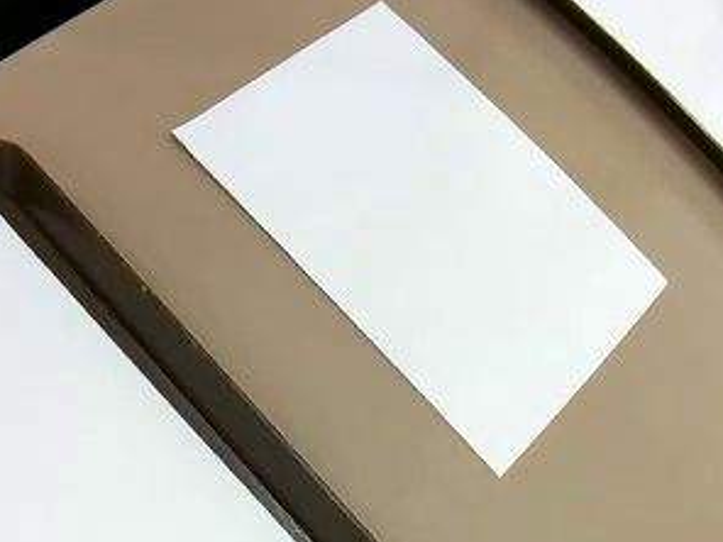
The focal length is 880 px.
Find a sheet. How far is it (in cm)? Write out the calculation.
Pixel: (392, 179)
Edge pixels: (284, 65), (584, 379)
Apparent size = √((584 − 284)² + (379 − 65)²) = 434 px
Actual size ≈ 29.2 cm
Distance from the camera = focal length × actual size ÷ apparent size = 880 × 29.2 ÷ 434 = 59.2 cm
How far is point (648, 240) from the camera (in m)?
0.594
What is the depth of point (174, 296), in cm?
51.2
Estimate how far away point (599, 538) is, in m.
0.518
